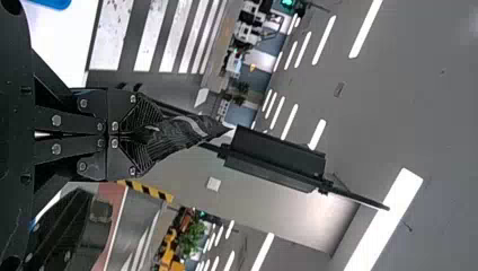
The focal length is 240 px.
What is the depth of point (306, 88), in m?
6.095
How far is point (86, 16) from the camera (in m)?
0.473
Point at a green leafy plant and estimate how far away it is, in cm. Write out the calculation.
Location: (189, 238)
Endpoints: (185, 233), (199, 245)
Apparent size = √((199 - 185)² + (245 - 233)²) = 18 px
True size ≈ 70.7 cm
Distance from the camera = focal length × true size / apparent size = 240 × 70.7 / 18 = 942.7 cm
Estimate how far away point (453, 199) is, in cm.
160.4
